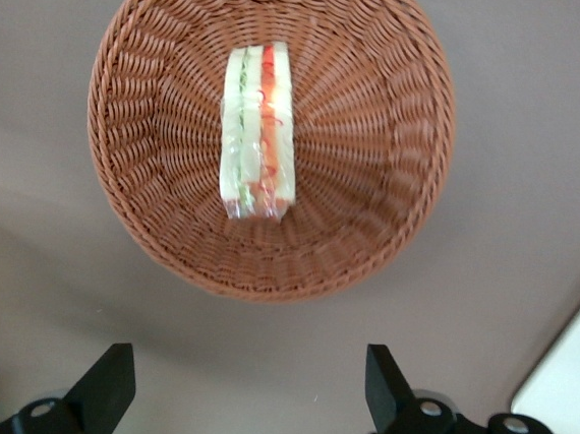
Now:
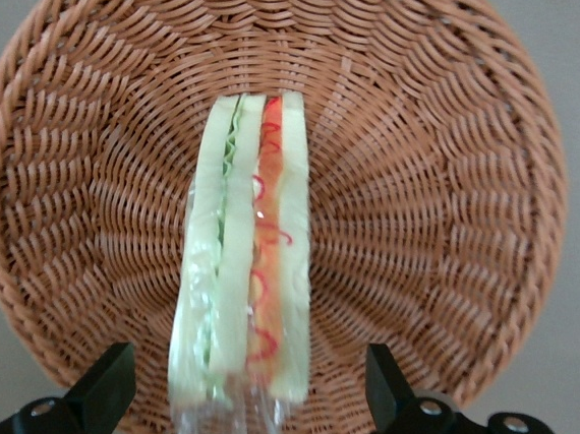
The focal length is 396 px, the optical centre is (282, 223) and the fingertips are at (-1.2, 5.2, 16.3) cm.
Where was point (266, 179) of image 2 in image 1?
[265, 91]
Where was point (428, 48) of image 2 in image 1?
[360, 4]
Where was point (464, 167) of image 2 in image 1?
[395, 82]
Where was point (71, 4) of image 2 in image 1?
out of view
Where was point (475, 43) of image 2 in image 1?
out of view
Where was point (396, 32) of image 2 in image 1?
out of view
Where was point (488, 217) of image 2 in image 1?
[412, 113]
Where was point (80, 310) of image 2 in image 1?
[153, 202]
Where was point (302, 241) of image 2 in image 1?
[289, 123]
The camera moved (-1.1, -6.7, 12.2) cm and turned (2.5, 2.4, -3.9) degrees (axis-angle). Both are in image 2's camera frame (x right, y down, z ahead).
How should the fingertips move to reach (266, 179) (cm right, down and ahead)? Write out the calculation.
Match in image 1: (265, 91)
Lens distortion: small
Corrected for the turn = (265, 91) rotated by (-2.5, -2.4, 3.9) degrees = (257, 108)
Shift in y = 108 − 179 = -71 px
Pixels from centre = 108 − 223 = -115 px
Depth = (focal length × move down − pixels from centre × move ahead) ÷ shift = (396 × (-6.7) − (-115) × 12.2) ÷ (-71) = (-2653.2 − (-1403)) ÷ (-71) = -1250.2 ÷ (-71) = 17.6 cm
Right of the camera = (x − centre x) × depth ÷ focal length = (266 − 282) × 17.6 ÷ 396 = -0.7 cm
Down from the camera = (y − centre y) × depth ÷ focal length = (179 − 223) × 17.6 ÷ 396 = -2.0 cm
From the fingertips = (right, down, depth) − fingertips = (-0.7, -2.0, 17.6) − (-1.2, 5.2, 16.3) = (0.5, -7.2, 1.3) cm
Would closing now pinch that exact spot? no
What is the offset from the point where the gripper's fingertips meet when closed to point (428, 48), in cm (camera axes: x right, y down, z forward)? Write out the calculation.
Match in image 1: (360, 4)
Lens distortion: small
Corrected for the turn = (360, 4) rotated by (-2.5, -2.4, 3.9) degrees = (355, 33)
Shift in x = 355 − 428 = -73 px
Pixels from centre = 355 − 282 = 73 px
Depth = (focal length × move right − pixels from centre × move ahead) ÷ shift = (396 × (-1.1) − 73 × 12.2) ÷ (-73) = (-435.6 − 890.6) ÷ (-73) = -1326.2 ÷ (-73) = 18.2 cm
Right of the camera ≈ 6.8 cm
Down from the camera ≈ -8.2 cm
From the fingertips = (right, down, depth) − fingertips = (6.8, -8.2, 18.2) − (-1.2, 5.2, 16.3) = (8.0, -13.4, 1.9) cm
Would closing now pinch that exact spot? no
